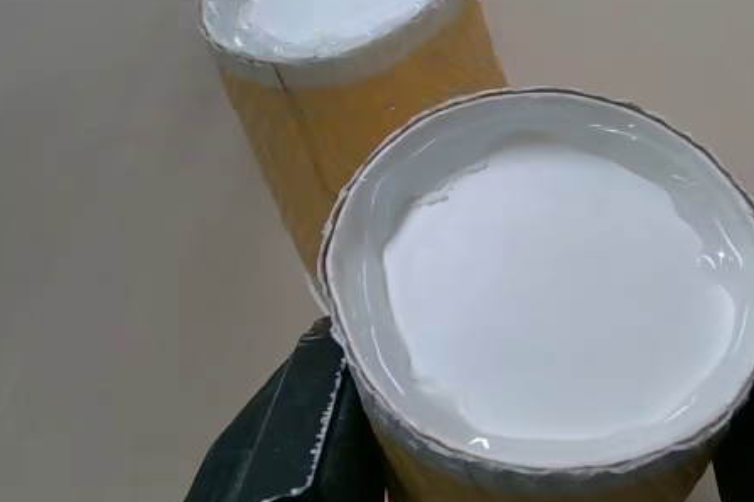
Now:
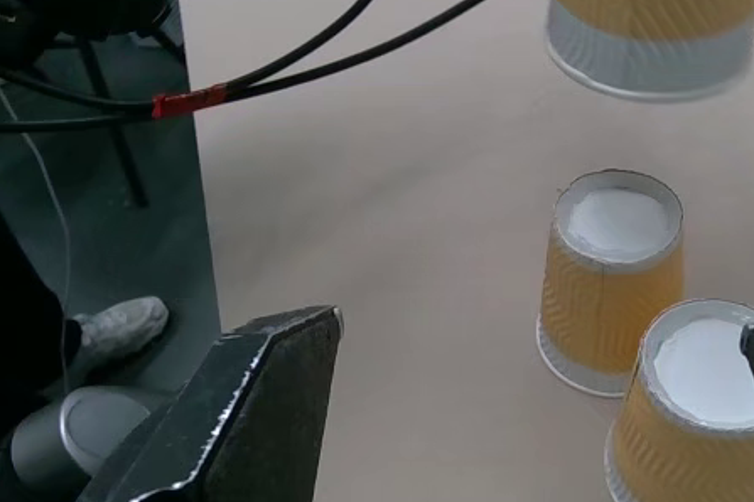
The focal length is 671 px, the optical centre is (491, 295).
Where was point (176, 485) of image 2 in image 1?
on the gripper
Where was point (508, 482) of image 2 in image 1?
hidden
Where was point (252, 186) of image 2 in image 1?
out of view
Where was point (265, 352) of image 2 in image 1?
on the gripper
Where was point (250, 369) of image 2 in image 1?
on the gripper
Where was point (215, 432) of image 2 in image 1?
on the gripper
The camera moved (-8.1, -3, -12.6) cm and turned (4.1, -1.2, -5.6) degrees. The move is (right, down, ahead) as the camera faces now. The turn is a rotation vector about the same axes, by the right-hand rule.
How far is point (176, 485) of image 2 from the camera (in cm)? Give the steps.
Match in image 1: it moves with the camera, so can't triangulate
Depth by eye ≈ 5.7 cm
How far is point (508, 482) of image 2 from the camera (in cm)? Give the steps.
Match in image 1: hidden, so can't triangulate
Depth by eye ≈ 28.9 cm
